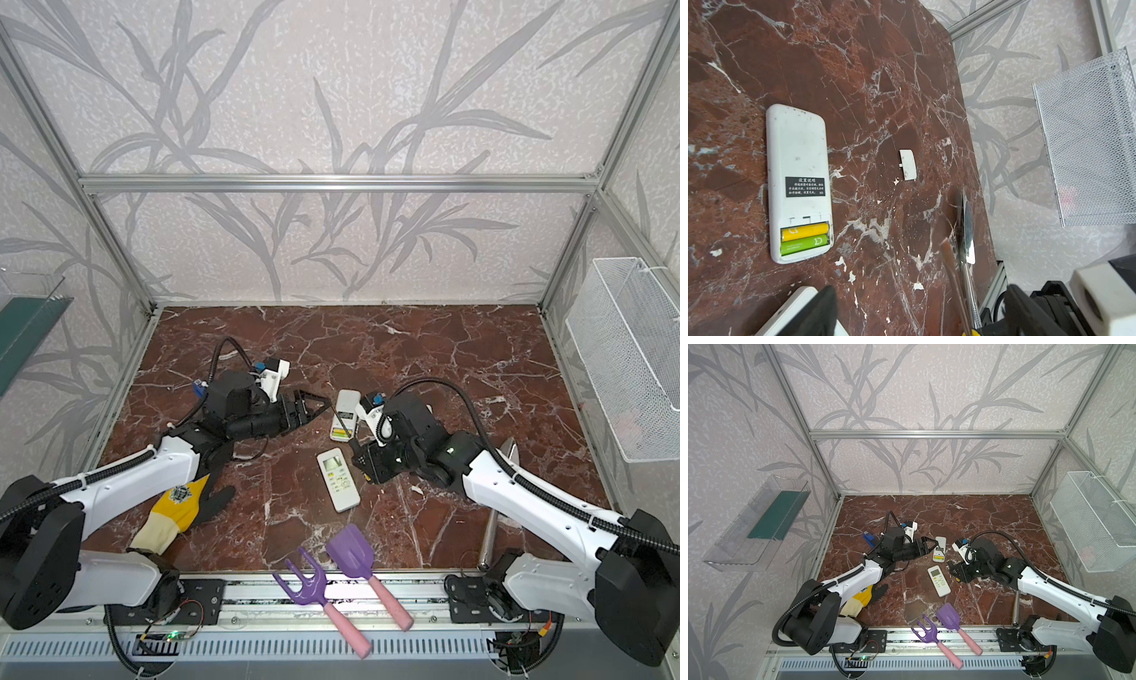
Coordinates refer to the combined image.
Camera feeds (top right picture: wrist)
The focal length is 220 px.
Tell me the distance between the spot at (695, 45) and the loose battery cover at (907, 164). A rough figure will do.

around 26 cm

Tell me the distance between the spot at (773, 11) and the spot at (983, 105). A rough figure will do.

around 60 cm

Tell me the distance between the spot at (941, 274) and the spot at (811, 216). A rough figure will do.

around 28 cm

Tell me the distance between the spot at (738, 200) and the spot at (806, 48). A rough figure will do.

around 17 cm

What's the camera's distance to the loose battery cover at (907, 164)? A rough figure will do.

around 37 cm

